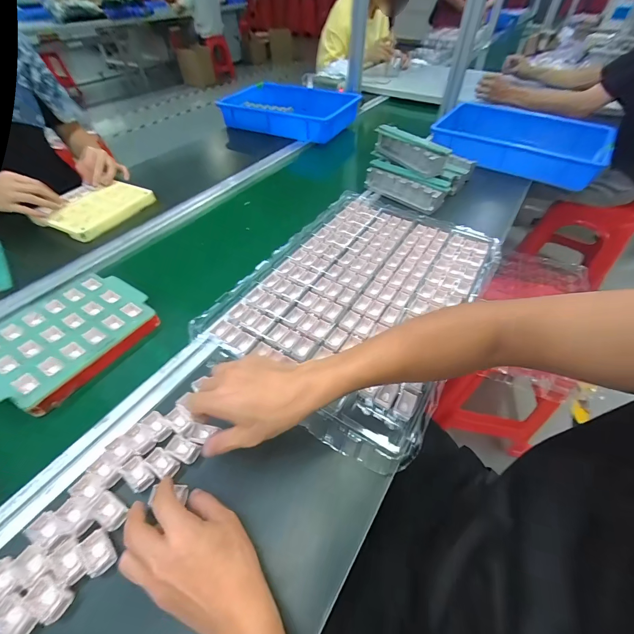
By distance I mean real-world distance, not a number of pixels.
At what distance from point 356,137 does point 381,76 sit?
489 mm

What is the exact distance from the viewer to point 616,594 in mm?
177

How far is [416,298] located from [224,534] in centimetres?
41.5

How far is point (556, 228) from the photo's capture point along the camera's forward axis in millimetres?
1393

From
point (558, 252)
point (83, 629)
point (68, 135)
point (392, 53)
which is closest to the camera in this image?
point (83, 629)

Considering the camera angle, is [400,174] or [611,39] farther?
[611,39]

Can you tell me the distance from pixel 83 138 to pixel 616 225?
6.534ft

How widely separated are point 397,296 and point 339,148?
804 millimetres

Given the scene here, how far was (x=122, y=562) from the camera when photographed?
266 millimetres

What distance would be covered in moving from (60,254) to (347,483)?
702 millimetres

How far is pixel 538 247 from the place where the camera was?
4.864 feet

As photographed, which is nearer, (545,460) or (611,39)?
(545,460)

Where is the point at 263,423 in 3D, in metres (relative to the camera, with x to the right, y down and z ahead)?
(-0.052, 0.104, 0.299)

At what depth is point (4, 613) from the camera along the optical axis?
27.1 cm

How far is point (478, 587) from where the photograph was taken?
0.276 meters

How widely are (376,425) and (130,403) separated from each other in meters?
0.328

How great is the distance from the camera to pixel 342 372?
310 millimetres

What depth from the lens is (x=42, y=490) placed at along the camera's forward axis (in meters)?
0.337

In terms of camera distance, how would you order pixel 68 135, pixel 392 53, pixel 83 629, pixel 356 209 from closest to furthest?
1. pixel 83 629
2. pixel 356 209
3. pixel 68 135
4. pixel 392 53

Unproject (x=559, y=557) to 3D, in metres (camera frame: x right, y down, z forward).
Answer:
(0.182, 0.181, 0.230)

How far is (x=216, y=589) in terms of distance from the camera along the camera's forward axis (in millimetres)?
246

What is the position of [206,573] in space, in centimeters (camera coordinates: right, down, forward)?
(-9.0, 20.9, 25.0)

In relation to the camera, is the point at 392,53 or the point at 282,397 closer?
the point at 282,397
